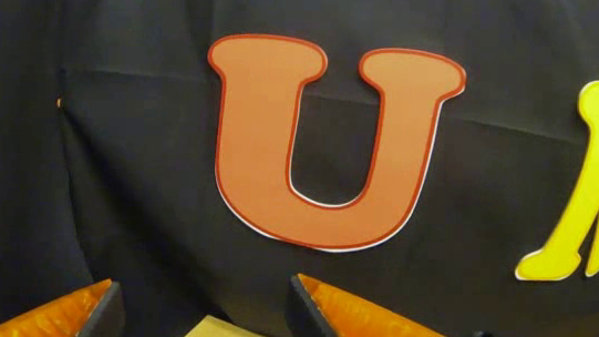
> Compute the depth of point column 181, row 294 in camera coordinates. I need it in inches.
24
> Give me the depth of point column 195, row 110. I need it in inches.
19
> If I'm looking through this camera, how far away is point column 124, row 65 (inches)?
19
> Is point column 437, row 169 in front of point column 76, row 33, as seen from the camera? Yes or no?
Yes.
> Work out how far point column 208, row 193 is from the camera's viewpoint. I need it in inches.
20
> what is distance between point column 34, row 128 and point column 124, row 65
I need it in inches.
8
